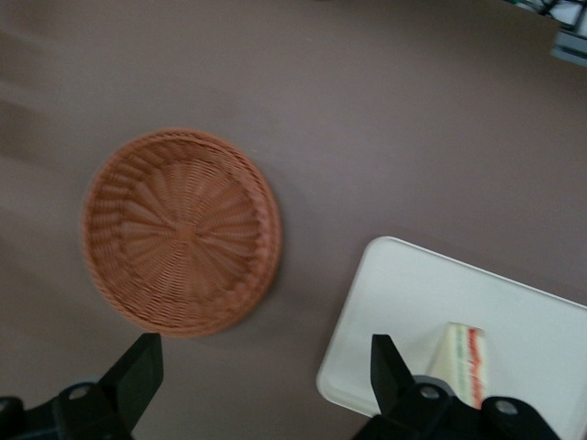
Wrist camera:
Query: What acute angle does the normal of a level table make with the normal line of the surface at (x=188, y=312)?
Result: 49 deg
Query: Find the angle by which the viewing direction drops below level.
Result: 84 deg
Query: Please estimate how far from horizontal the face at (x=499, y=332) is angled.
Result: 1 deg
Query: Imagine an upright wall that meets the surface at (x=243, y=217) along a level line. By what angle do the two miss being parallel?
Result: 88 deg
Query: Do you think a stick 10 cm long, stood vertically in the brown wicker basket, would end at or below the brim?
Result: no
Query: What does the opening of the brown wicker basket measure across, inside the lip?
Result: 27 cm
